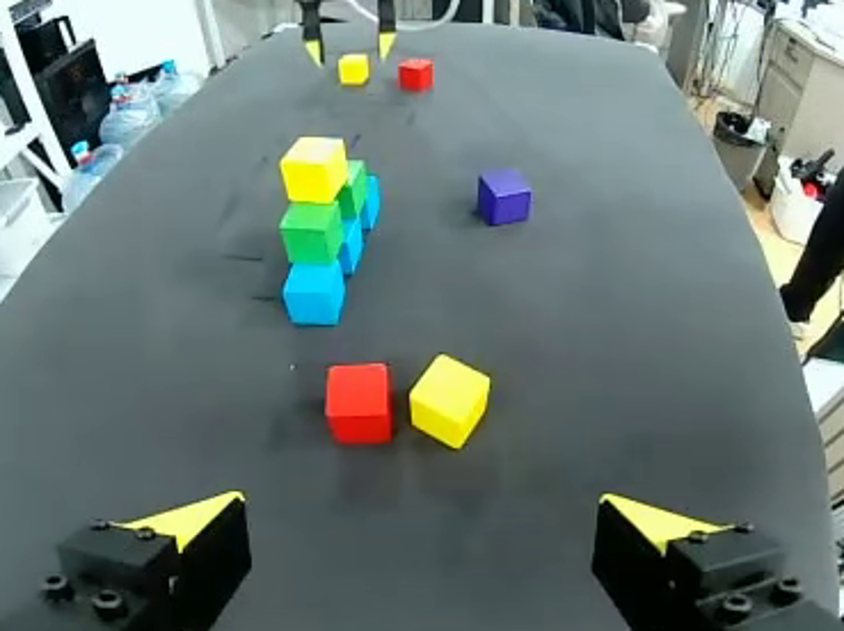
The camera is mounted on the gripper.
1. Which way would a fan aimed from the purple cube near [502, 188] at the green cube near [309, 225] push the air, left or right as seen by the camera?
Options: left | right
left
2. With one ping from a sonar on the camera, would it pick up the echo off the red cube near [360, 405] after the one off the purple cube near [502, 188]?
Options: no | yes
no
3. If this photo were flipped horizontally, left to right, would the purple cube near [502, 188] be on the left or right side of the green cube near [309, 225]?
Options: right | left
left
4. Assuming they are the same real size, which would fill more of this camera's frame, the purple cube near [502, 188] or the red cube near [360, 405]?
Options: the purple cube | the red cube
the red cube
